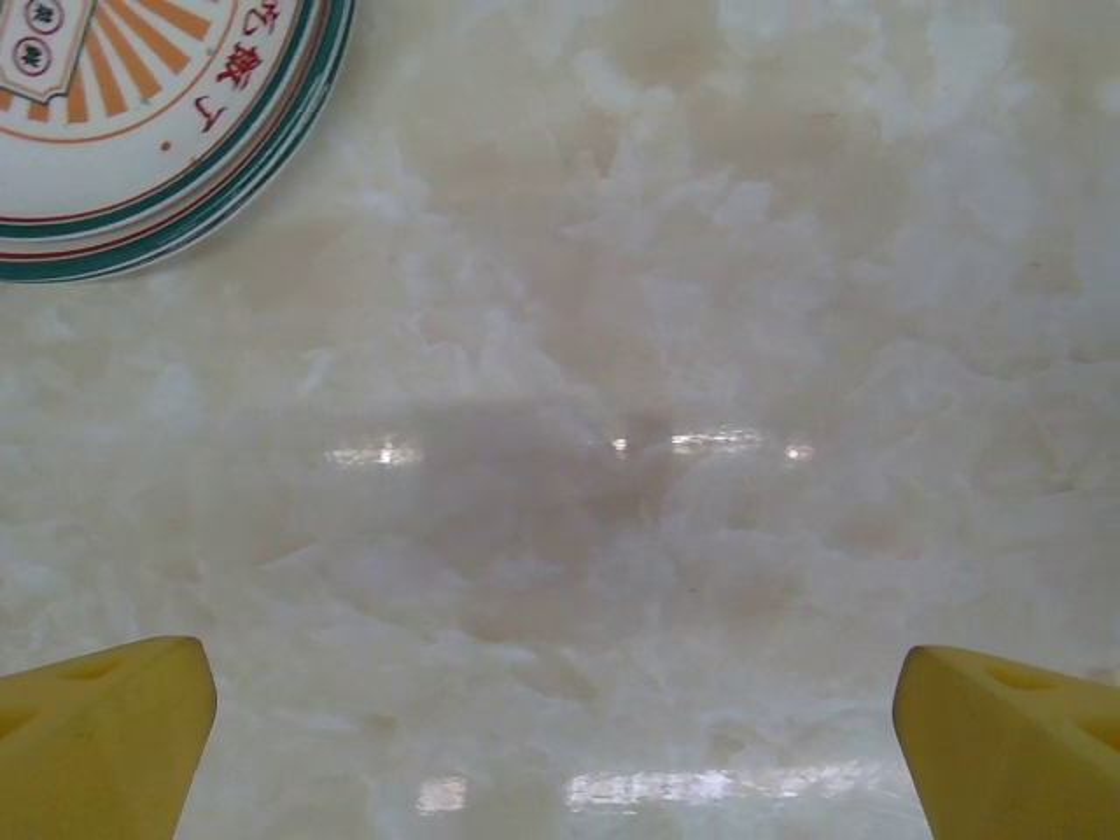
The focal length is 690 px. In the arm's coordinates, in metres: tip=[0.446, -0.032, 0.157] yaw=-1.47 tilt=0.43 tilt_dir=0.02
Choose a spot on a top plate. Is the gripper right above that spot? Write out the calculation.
Top plate: at (130, 97)
Going straight down, the gripper lands at: (537, 514)
Offset right in the image: about -0.125 m
Offset up in the image: about 0.130 m
Image right, in the arm's axes = (cos(yaw), sin(yaw)) = (cos(-1.47), sin(-1.47)) = (0.101, -0.995)
Image up, in the arm's axes = (-sin(yaw), cos(yaw)) = (0.995, 0.101)
Move = offset right * image right + offset up * image up = -0.125 * (0.101, -0.995) + 0.130 * (0.995, 0.101) = (0.117, 0.138) m
Target = tip + move = (0.446, -0.032) + (0.117, 0.138) = (0.563, 0.106) m
Distance to move = sqrt(0.117^2 + 0.138^2) = 0.181 m
Lined up (within 0.02 m)? 0.181 >= 0.02, so no
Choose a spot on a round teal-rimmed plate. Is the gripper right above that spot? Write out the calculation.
Round teal-rimmed plate: at (142, 245)
Going straight down, the gripper lands at: (537, 514)
Offset right in the image: about -0.117 m
Offset up in the image: about 0.083 m
Image right, in the arm's axes = (cos(yaw), sin(yaw)) = (cos(-1.47), sin(-1.47)) = (0.101, -0.995)
Image up, in the arm's axes = (-sin(yaw), cos(yaw)) = (0.995, 0.101)
Move = offset right * image right + offset up * image up = -0.117 * (0.101, -0.995) + 0.083 * (0.995, 0.101) = (0.071, 0.125) m
Target = tip + move = (0.446, -0.032) + (0.071, 0.125) = (0.517, 0.093) m
Distance to move = sqrt(0.071^2 + 0.125^2) = 0.144 m
Lined up (within 0.02 m)? 0.144 >= 0.02, so no
